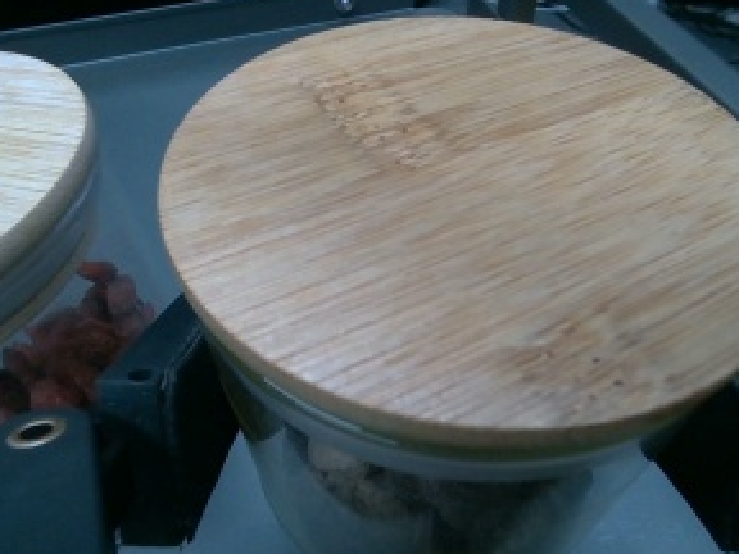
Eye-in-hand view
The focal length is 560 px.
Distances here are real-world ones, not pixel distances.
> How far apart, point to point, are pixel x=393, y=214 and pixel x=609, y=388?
Approx. 2.9 centimetres.
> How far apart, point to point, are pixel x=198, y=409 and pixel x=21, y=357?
Approx. 2.8 centimetres.
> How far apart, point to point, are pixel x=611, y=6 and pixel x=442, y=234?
Approx. 14.5 centimetres.
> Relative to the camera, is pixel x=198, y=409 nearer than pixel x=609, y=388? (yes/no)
No.
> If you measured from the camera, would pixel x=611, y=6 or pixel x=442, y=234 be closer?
Pixel x=442, y=234.
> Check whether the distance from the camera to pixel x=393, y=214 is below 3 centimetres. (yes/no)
No.
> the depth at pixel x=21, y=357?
Approx. 8.2 centimetres.
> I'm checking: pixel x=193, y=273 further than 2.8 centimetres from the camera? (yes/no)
Yes.
